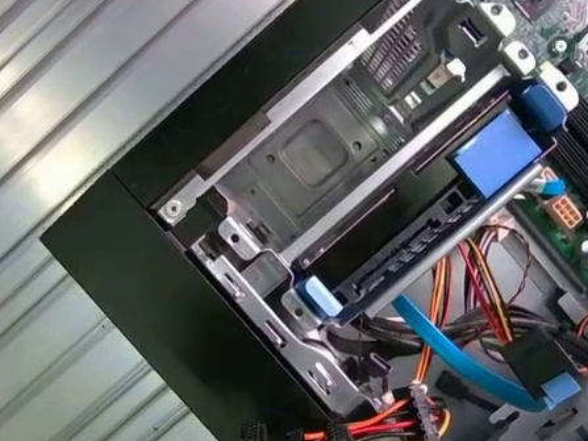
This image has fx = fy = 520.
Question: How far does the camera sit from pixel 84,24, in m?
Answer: Somewhere near 0.345 m.

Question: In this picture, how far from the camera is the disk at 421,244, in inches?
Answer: Close to 8.0 in.

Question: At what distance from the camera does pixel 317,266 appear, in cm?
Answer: Estimated at 19.7 cm.

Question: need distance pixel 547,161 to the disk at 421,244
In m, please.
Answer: ~0.178 m

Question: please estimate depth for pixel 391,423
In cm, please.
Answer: Maybe 17.9 cm.

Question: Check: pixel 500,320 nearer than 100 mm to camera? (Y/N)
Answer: N

